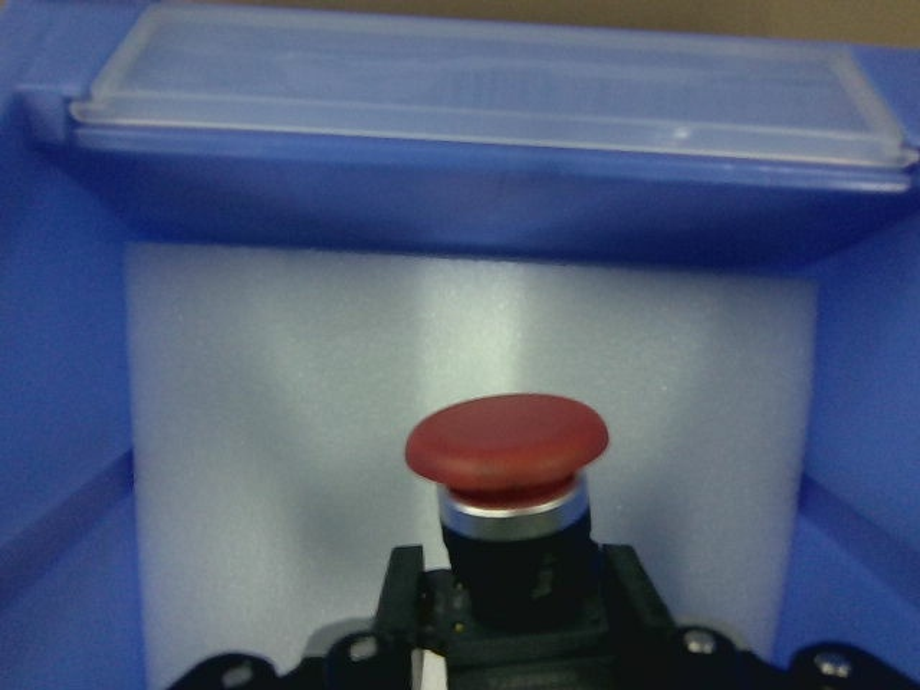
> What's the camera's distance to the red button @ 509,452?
133 mm.
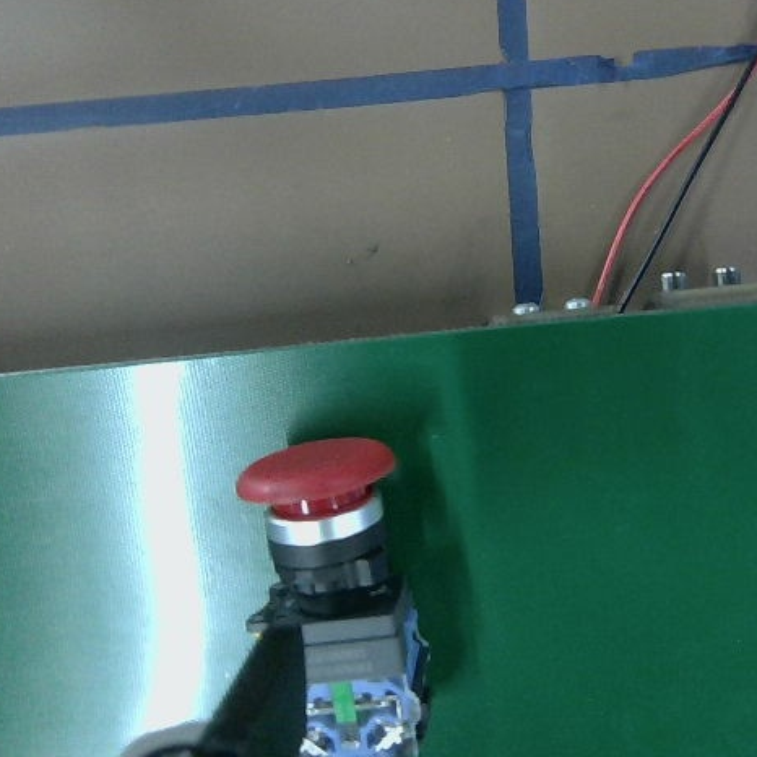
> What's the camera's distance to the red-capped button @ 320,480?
191 mm.
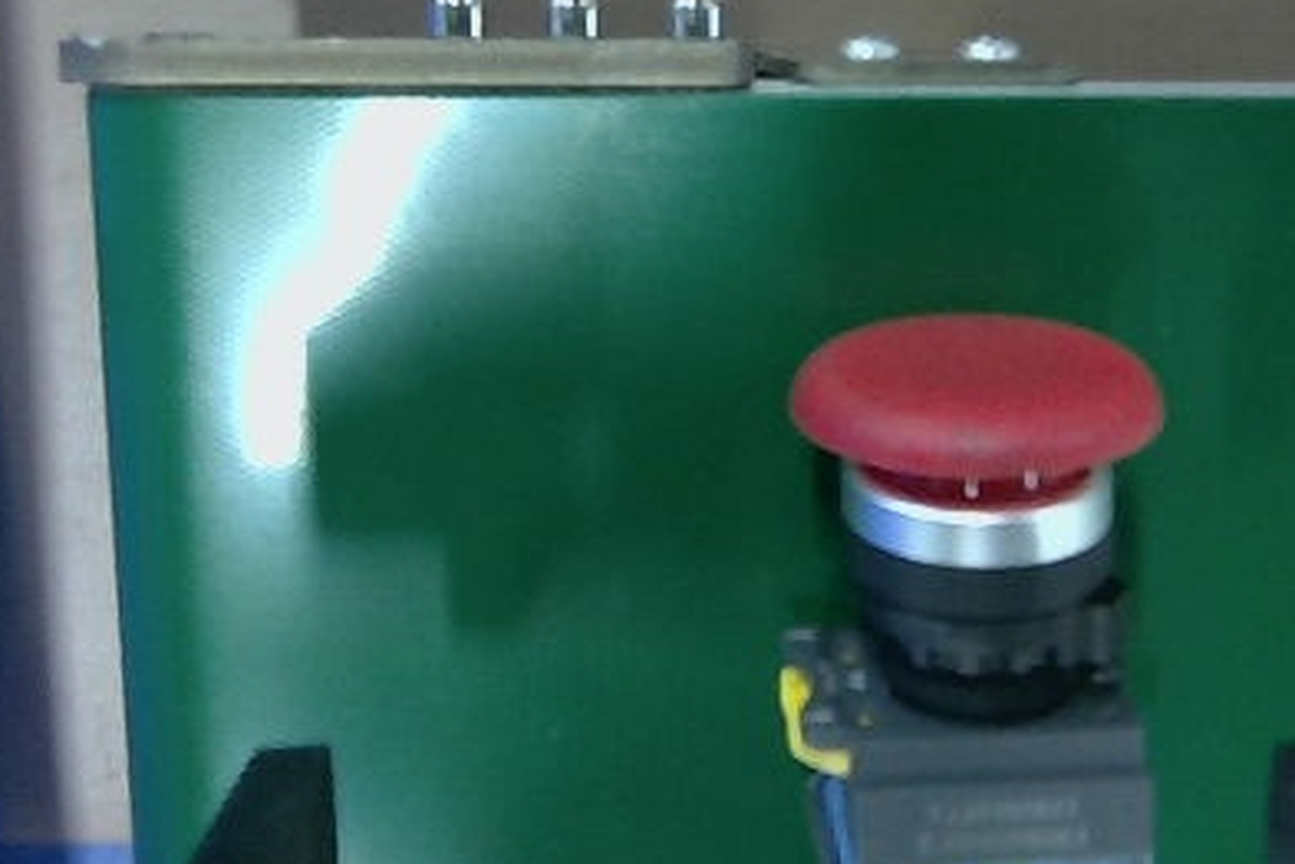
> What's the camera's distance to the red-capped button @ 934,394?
175 mm.
